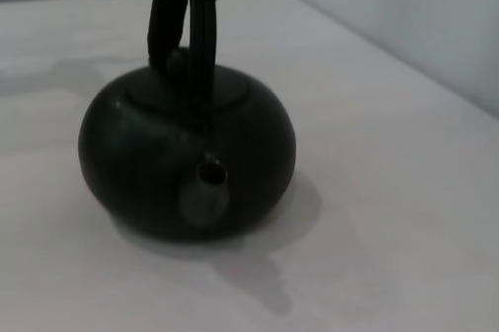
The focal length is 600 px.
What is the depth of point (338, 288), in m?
0.33
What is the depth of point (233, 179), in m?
0.32
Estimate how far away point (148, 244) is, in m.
0.35
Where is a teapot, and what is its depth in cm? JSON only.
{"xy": [185, 158], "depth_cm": 30.5}
